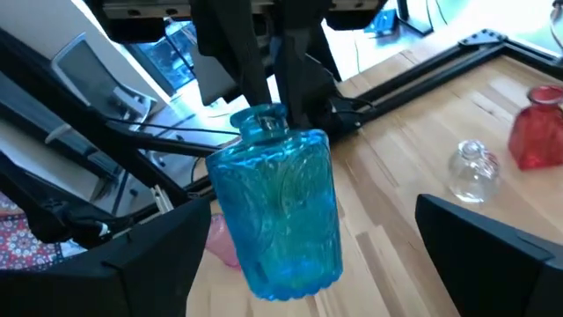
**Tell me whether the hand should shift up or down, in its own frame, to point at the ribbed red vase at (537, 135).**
Down

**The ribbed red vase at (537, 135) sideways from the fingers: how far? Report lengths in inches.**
Right by 12.2 inches

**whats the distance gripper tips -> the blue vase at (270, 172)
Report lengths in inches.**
Roughly 1.2 inches

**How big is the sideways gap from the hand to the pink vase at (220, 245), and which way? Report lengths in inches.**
Left by 4.6 inches

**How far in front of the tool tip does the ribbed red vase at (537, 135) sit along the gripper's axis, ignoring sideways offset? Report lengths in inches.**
Roughly 10.0 inches

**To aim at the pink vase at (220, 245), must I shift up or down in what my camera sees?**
Down

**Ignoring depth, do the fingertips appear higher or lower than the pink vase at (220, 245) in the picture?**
Higher

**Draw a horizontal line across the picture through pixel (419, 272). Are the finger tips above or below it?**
Above

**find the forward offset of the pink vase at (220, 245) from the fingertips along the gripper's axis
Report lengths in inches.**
Roughly 11.0 inches

